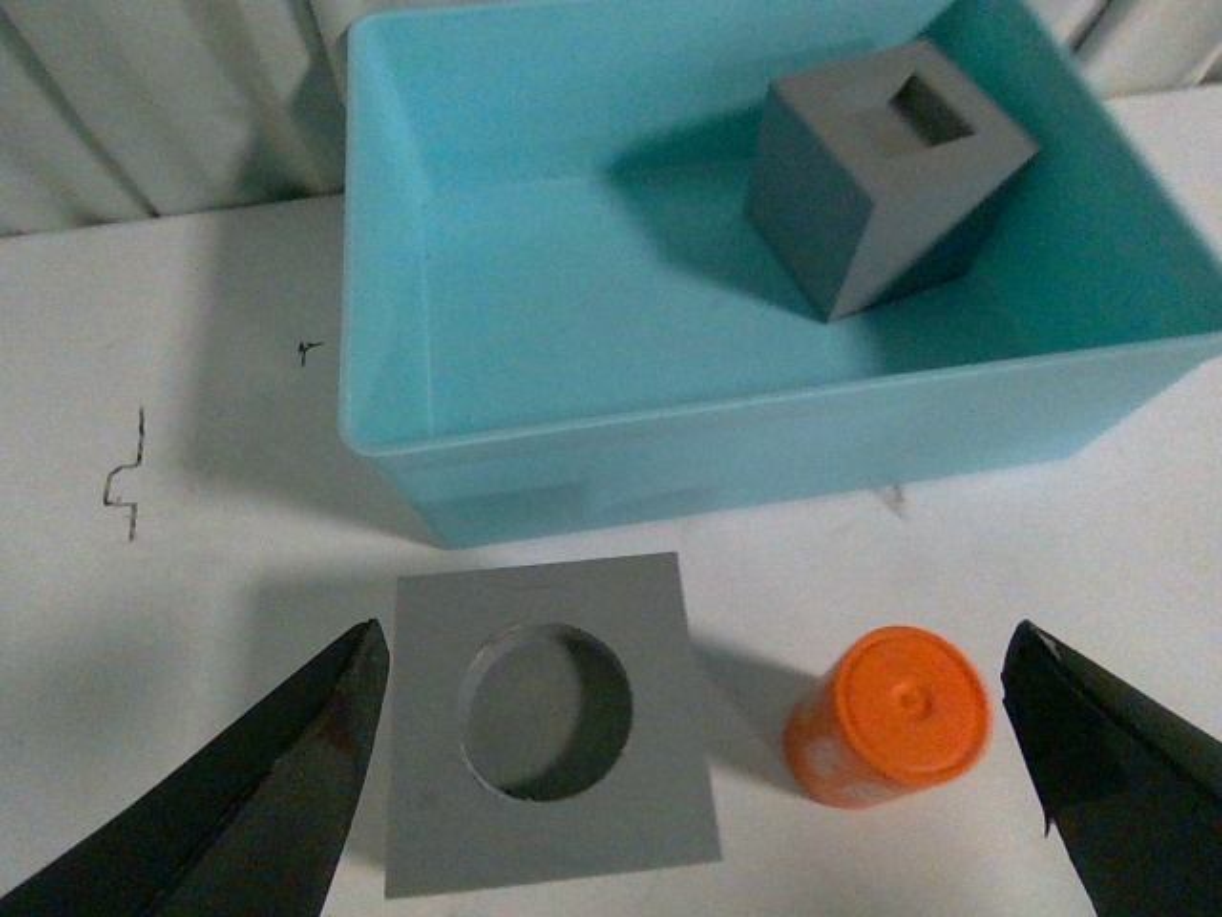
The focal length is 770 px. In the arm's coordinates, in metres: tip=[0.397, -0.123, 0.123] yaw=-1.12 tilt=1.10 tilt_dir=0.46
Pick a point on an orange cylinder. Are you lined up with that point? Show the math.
Orange cylinder: at (890, 717)
Going straight down, the gripper lands at: (633, 802)
Gap right in the image ≈ 0.075 m
Gap up in the image ≈ 0.024 m
Image right, in the arm's axes = (cos(yaw), sin(yaw)) = (cos(-1.12), sin(-1.12)) = (0.436, -0.900)
Image up, in the arm's axes = (-sin(yaw), cos(yaw)) = (0.900, 0.436)
Move = gap right · image right + gap up · image up = 0.075 · (0.436, -0.900) + 0.024 · (0.900, 0.436) = (0.054, -0.057) m
New position = tip + move = (0.397, -0.123) + (0.054, -0.057) = (0.451, -0.180) m
Distance to move = √(0.054² + (-0.057)²) = 0.079 m
Lined up (within 0.02 m)? 0.079 ≥ 0.02, so no
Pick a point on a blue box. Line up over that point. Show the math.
Blue box: at (766, 409)
Going straight down, the gripper lands at: (633, 802)
Gap right in the image ≈ 0.042 m
Gap up in the image ≈ 0.115 m
Image right, in the arm's axes = (cos(yaw), sin(yaw)) = (cos(-1.12), sin(-1.12)) = (0.436, -0.900)
Image up, in the arm's axes = (-sin(yaw), cos(yaw)) = (0.900, 0.436)
Move = gap right · image right + gap up · image up = 0.042 · (0.436, -0.900) + 0.115 · (0.900, 0.436) = (0.122, 0.012) m
New position = tip + move = (0.397, -0.123) + (0.122, 0.012) = (0.519, -0.111) m
Distance to move = √(0.122² + 0.012²) = 0.123 m
Lined up before the move (within 0.02 m)? 0.123 ≥ 0.02, so no
